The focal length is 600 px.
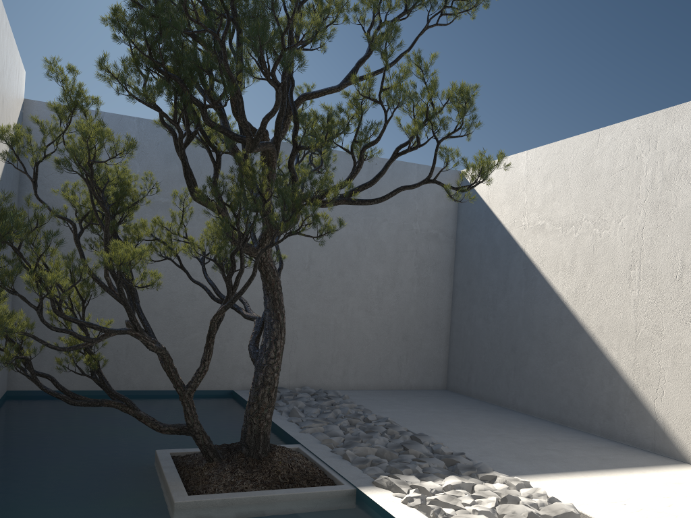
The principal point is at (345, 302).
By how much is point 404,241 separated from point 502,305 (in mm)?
1427

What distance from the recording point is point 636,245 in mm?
4990

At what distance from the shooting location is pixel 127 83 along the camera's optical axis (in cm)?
307

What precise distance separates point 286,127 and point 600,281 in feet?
11.1

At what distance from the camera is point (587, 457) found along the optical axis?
14.6 feet

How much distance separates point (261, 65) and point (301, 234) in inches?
31.5

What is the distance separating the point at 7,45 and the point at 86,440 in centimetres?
301

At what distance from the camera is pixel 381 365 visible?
715cm

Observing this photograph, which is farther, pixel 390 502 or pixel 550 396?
pixel 550 396

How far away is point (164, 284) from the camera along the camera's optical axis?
6150 millimetres

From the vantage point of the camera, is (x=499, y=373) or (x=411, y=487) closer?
(x=411, y=487)

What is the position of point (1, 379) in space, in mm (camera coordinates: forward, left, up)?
(5241, 3019, -677)

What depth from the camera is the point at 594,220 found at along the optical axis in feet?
17.8

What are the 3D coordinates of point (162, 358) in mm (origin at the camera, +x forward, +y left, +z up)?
(3308, 1012, -312)

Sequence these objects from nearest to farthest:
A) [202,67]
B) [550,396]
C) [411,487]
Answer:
[202,67]
[411,487]
[550,396]

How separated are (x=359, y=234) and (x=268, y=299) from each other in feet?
11.5

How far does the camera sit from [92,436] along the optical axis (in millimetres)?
4336

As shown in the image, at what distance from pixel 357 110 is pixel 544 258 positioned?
376 cm

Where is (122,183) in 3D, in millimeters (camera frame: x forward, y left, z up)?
(3715, 1388, 742)

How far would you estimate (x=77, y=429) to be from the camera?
14.8ft

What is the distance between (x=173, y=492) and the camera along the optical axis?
315 centimetres

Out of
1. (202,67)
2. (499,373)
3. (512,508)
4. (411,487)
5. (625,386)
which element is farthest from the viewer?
(499,373)

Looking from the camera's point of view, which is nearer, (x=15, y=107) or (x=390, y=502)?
(x=390, y=502)
